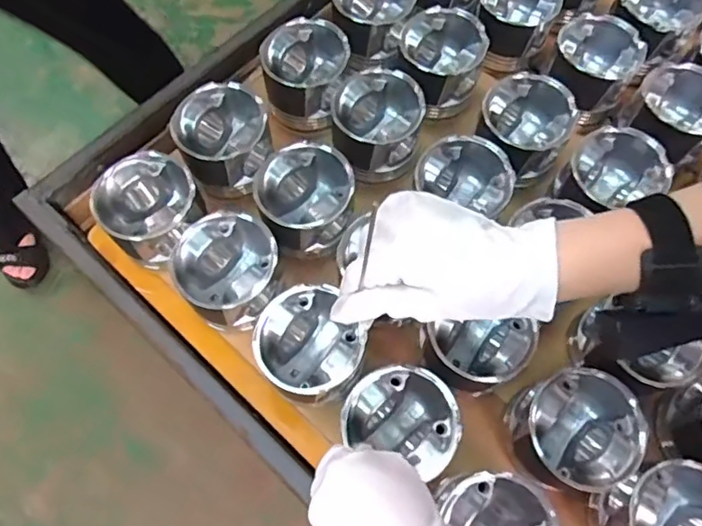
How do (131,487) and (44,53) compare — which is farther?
(44,53)

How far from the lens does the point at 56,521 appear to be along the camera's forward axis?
1.040m

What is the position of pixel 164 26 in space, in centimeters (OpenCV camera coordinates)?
(-50.3, -63.8, 149.6)

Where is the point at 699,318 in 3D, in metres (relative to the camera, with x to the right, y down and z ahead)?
(0.217, 0.034, 0.345)

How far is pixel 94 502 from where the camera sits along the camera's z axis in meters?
1.058

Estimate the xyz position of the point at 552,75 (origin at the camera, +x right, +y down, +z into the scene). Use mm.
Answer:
(208, -194, 572)

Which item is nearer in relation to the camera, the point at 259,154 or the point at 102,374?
the point at 259,154

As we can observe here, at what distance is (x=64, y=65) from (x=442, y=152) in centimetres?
118.4

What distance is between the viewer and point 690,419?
1.568 feet

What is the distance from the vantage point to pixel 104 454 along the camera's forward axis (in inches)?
43.59

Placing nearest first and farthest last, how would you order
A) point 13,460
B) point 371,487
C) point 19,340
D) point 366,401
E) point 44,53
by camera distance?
point 371,487, point 366,401, point 13,460, point 19,340, point 44,53

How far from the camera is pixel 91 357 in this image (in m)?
1.182

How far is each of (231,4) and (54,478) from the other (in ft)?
4.248

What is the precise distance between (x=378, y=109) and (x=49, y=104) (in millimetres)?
1187

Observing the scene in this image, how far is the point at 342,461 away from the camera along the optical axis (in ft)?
1.217

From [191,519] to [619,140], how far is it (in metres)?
0.996

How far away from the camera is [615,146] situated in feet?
1.814

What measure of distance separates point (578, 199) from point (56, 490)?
1064 mm

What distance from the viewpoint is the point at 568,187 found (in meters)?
0.522

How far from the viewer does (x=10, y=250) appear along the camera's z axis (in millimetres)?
1158

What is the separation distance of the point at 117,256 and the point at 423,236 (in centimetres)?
36.3

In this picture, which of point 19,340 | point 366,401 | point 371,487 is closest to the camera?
point 371,487

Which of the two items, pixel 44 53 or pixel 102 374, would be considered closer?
pixel 102 374
